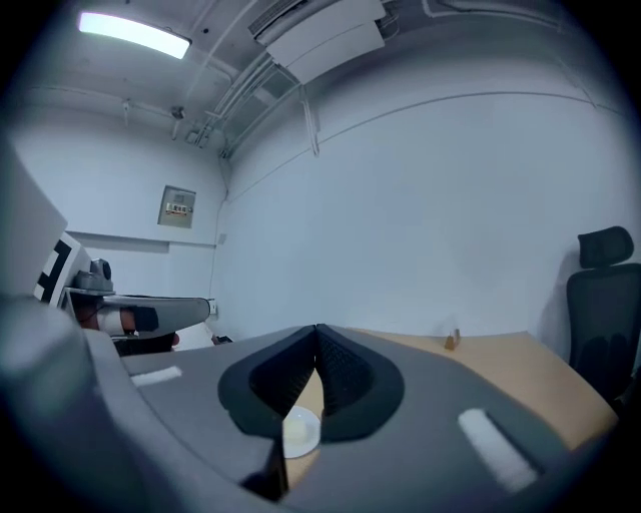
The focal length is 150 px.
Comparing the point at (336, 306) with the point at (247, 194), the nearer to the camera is the point at (336, 306).
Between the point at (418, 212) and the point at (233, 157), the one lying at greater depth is the point at (233, 157).
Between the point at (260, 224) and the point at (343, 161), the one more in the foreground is the point at (343, 161).
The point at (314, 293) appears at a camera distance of 94 cm.
